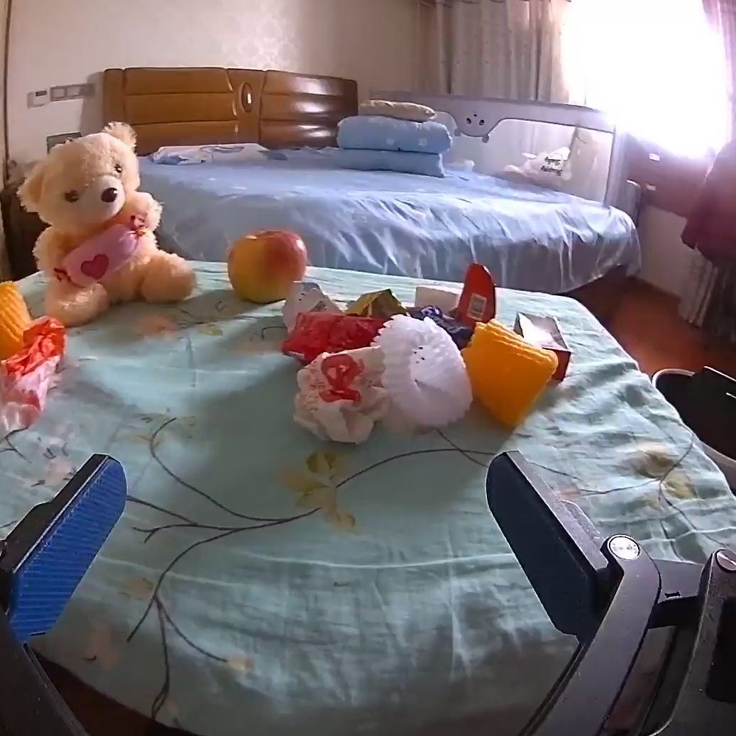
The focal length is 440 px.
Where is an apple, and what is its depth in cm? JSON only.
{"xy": [267, 262], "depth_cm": 47.3}
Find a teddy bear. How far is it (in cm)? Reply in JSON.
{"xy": [101, 255], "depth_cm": 41.8}
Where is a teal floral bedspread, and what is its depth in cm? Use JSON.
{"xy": [287, 592], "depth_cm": 18.5}
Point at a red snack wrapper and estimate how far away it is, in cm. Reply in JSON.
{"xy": [26, 374], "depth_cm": 28.5}
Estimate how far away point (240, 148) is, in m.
2.227
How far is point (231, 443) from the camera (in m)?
0.283
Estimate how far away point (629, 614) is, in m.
0.044
